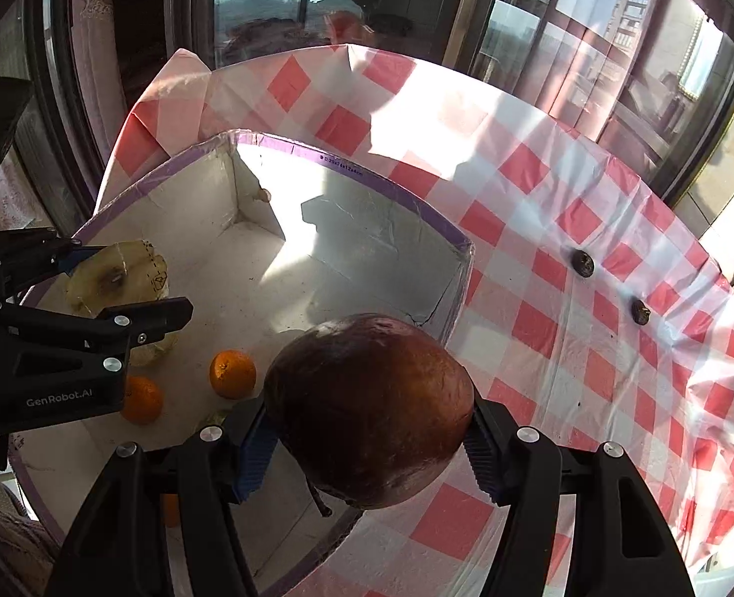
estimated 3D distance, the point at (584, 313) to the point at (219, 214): 46.0 cm.
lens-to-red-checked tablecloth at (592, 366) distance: 29.4 cm.
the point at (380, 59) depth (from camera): 32.0 cm.
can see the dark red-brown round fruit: Yes.
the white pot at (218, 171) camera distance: Can't see any white pot.
